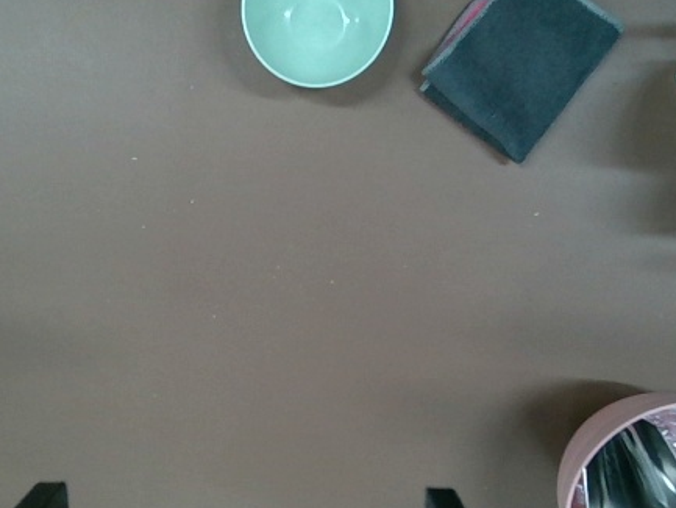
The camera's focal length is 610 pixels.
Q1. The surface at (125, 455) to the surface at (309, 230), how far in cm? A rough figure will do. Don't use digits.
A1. thirty centimetres

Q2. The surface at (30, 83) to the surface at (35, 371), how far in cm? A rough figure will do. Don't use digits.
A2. twenty-eight centimetres

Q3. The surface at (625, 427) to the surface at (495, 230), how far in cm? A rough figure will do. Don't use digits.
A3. twenty-one centimetres

